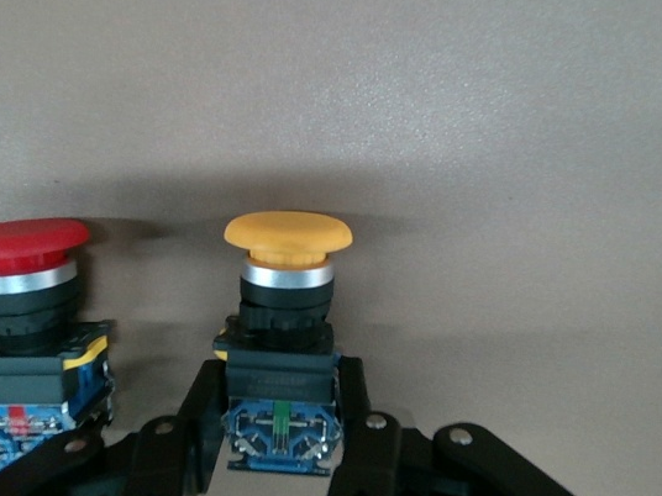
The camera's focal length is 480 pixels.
In the camera view, does sliding the yellow button located at (280, 238) away from the red button located at (29, 246) mean moving it right or left?
right
If the robot exchanged the positions of the yellow button located at (280, 238) and the red button located at (29, 246), would the red button located at (29, 246) appear on the right or left of the yellow button located at (280, 238)?
right
